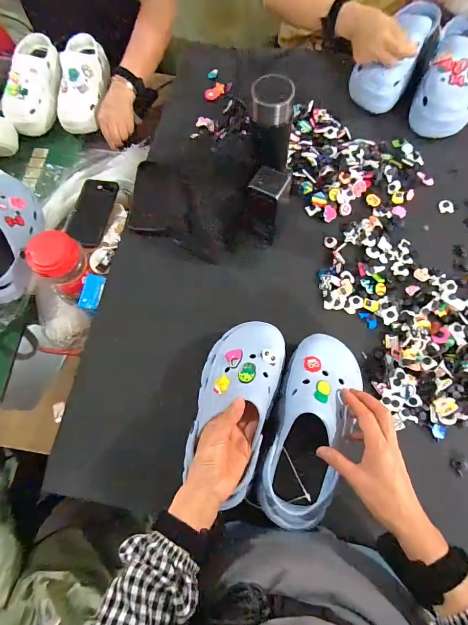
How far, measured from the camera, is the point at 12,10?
3.918 feet

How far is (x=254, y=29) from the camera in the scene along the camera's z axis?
82.9 centimetres

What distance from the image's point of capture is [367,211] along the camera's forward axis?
2.039 feet

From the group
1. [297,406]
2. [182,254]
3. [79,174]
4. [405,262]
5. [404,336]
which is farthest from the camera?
[79,174]

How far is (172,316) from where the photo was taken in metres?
0.646

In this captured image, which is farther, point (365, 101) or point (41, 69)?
point (41, 69)

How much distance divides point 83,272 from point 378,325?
0.547 m

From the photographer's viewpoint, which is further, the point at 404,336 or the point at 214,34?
the point at 214,34

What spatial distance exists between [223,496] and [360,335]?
12.92 inches

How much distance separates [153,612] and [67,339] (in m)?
0.463

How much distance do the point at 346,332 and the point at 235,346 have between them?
0.201 metres

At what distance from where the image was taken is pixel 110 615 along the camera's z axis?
290 millimetres

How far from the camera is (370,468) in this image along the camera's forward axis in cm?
36.3

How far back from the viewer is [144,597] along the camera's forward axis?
0.970 feet

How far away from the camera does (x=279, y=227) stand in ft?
2.073

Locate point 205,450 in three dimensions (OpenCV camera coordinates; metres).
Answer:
(-0.033, 0.161, 0.383)

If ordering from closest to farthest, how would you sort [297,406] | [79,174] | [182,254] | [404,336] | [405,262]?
[297,406] → [404,336] → [405,262] → [182,254] → [79,174]

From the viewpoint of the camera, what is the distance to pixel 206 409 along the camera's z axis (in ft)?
1.463

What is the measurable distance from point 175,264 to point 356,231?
340 mm

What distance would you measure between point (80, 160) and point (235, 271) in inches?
19.33

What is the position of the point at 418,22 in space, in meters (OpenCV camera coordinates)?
(0.347, -0.544, 0.648)

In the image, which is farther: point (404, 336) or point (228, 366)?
point (404, 336)

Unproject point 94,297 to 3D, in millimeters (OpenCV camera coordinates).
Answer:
(-246, -26, 589)
